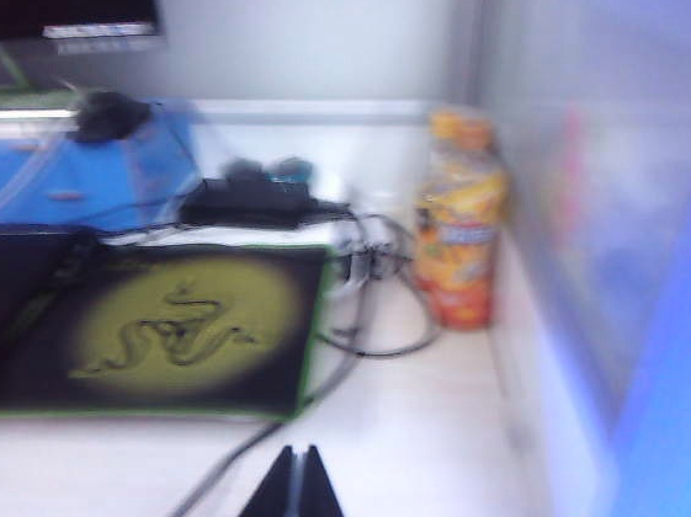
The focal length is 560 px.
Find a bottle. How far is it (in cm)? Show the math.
Position in the image: (462, 191)
Endpoints: (446, 326), (471, 111)
Span in pixels = √((471 − 446)² + (326 − 111)²) = 216 px
Physical span ≈ 23.3 cm
Depth = focal length × physical span / span in pixels = 560 × 23.3 / 216 = 60.4 cm
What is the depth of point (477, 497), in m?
0.433
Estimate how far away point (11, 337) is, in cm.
49.3
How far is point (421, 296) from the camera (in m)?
0.664
